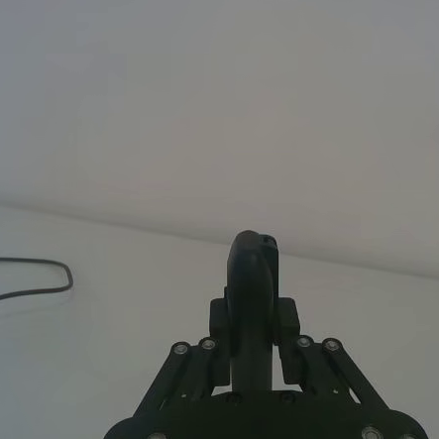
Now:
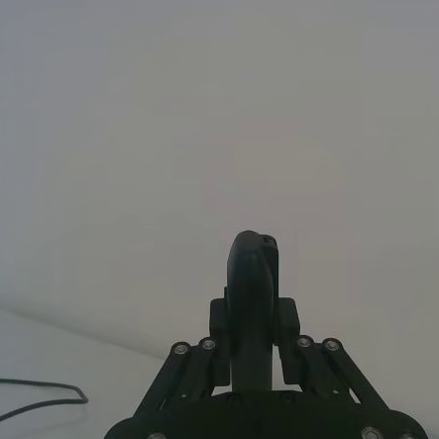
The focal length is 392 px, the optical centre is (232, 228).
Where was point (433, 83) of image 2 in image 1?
out of view
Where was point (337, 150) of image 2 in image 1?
out of view
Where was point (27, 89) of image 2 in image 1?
out of view
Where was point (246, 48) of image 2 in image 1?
out of view
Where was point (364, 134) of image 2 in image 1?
out of view
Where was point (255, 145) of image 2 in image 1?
out of view
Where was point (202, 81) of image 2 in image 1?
out of view
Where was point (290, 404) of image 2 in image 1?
on the gripper
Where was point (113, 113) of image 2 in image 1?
out of view
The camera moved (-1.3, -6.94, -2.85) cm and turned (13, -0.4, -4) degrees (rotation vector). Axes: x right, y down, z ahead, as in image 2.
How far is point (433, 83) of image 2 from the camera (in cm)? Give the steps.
In image 1: out of view, so can't triangulate
Estimated depth: about 42.1 cm
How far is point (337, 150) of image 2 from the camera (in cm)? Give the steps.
In image 1: out of view, so can't triangulate
Estimated depth: about 47.2 cm
